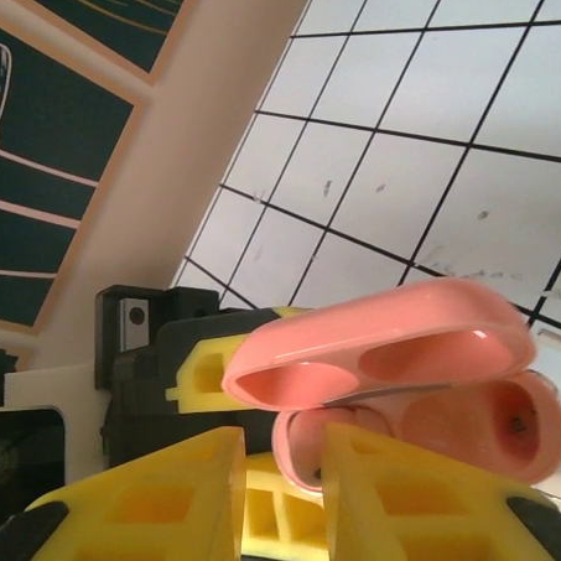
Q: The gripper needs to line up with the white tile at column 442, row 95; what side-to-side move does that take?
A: right 5.5 inches
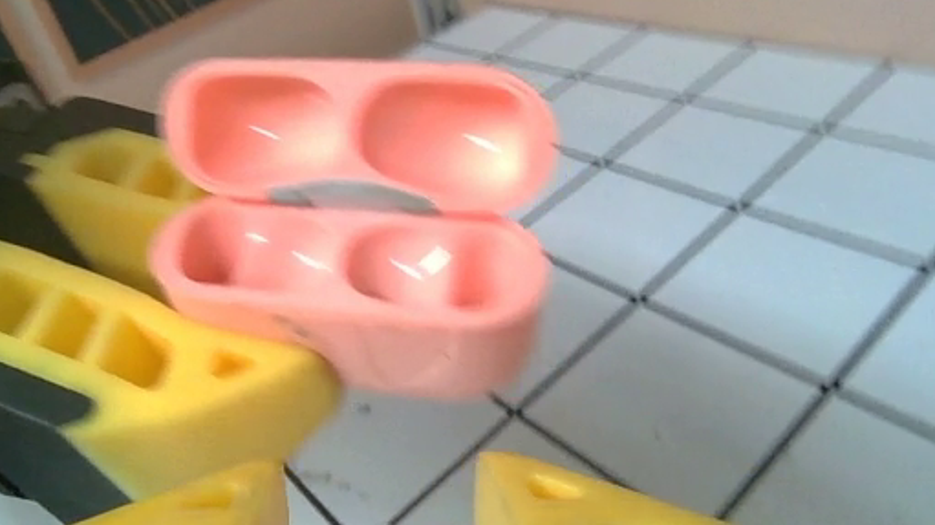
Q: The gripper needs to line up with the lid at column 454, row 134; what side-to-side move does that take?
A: right 0.5 inches
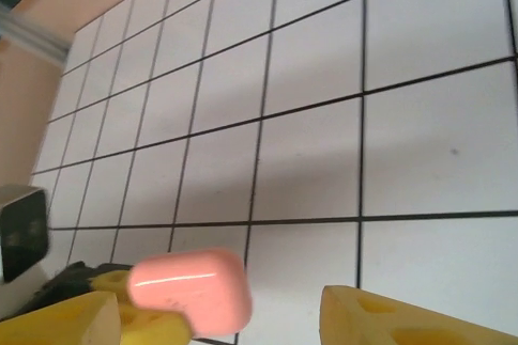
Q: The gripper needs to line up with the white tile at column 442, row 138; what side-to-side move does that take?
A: right 6.0 inches
